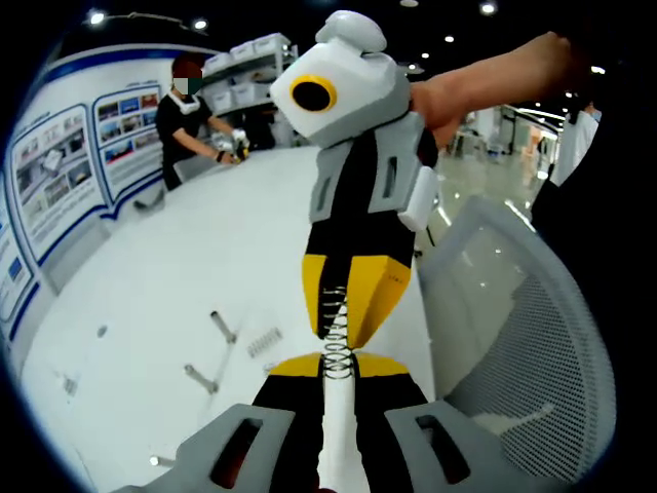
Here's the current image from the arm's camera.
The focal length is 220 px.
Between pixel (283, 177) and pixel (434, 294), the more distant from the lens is pixel (283, 177).
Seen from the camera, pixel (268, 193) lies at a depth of 703 mm.
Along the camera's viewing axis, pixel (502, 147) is 3687 mm out.
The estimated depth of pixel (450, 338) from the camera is 239 mm.
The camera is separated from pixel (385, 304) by 101 mm.
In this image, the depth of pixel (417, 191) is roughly 95 mm.
